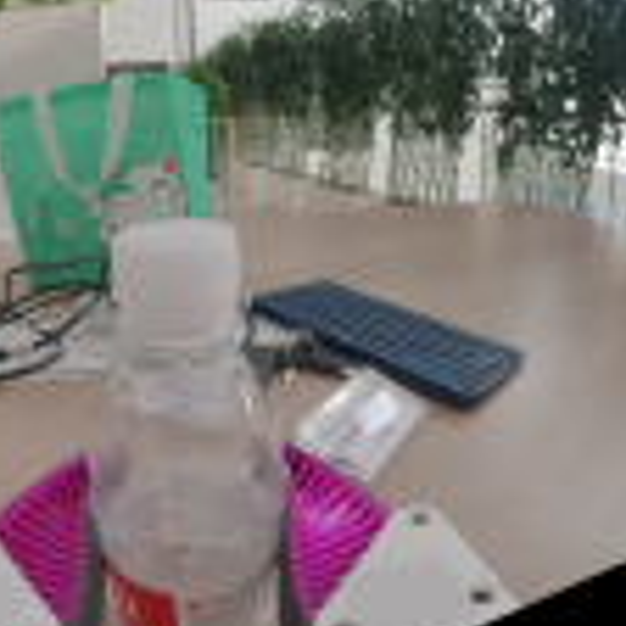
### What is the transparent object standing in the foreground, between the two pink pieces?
A plastic bottle

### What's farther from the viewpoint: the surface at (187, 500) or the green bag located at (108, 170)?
the green bag located at (108, 170)

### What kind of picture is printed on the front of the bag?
A white cartoon cat

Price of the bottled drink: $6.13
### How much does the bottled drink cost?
The bottled drink costs $6.13.

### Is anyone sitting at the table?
No, nobody

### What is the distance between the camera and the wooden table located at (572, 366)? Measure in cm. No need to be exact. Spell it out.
forty-two centimetres

